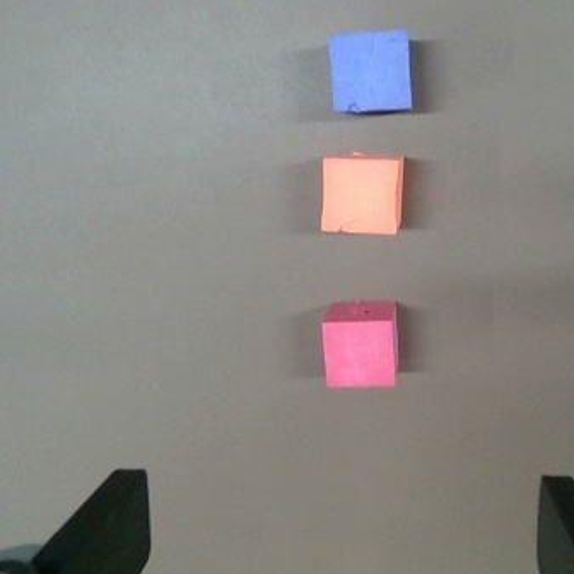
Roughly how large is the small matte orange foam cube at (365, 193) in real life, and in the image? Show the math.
Physical size ~ 6.4 cm
Endpoints: (324, 191), (402, 195)
Size in the image = sqrt((402 - 324)**2 + (195 - 191)**2) = 78 px
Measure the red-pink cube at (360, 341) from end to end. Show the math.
Physical size ~ 7.7 cm
Endpoints: (360, 301), (360, 386)
Size in the image = 386 - 301 = 85 px
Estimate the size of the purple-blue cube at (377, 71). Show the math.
Physical size ~ 6.1 cm
Endpoints: (331, 74), (409, 69)
Size in the image = sqrt((409 - 331)**2 + (74 - 69)**2) = 78 px
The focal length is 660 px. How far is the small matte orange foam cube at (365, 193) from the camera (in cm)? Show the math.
Distance = focal length * physical size / size in the image = 660 * 6.4 / 78 = 54.2 cm
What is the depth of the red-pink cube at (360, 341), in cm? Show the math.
Distance = focal length * physical size / size in the image = 660 * 7.7 / 85 = 59.8 cm
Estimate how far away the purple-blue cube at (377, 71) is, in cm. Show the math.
Distance = focal length * physical size / size in the image = 660 * 6.1 / 78 = 51.6 cm
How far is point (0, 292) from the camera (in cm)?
63.1
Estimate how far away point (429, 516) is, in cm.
65.6
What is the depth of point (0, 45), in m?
0.582
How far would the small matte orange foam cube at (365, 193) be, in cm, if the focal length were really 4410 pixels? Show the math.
Distance = focal length * physical size / size in the image = 4410 * 6.4 / 78 = 361.8 cm
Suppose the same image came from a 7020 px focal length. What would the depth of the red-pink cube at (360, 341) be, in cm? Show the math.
Distance = focal length * physical size / size in the image = 7020 * 7.7 / 85 = 635.9 cm
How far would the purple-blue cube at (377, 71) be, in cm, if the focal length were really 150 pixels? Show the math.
Distance = focal length * physical size / size in the image = 150 * 6.1 / 78 = 11.7 cm
